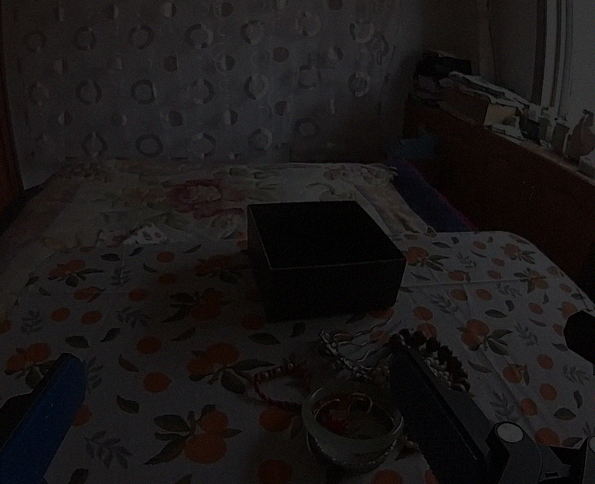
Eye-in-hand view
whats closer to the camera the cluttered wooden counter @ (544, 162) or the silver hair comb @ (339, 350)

the silver hair comb

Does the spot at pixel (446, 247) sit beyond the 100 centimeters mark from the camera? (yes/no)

no

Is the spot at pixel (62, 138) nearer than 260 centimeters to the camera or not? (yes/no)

yes

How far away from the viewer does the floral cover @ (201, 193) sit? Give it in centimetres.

122.6 centimeters

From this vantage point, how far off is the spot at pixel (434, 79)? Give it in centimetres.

203.8 centimeters

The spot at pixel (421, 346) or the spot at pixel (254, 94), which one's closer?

the spot at pixel (421, 346)

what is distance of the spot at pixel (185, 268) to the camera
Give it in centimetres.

38.9 centimeters

